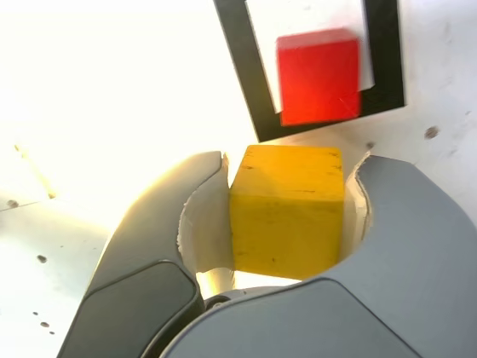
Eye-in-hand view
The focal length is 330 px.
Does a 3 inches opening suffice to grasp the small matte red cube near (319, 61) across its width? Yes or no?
Yes
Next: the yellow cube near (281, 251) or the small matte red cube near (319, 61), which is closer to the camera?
The yellow cube
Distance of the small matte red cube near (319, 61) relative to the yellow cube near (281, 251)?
Roughly 9.9 centimetres
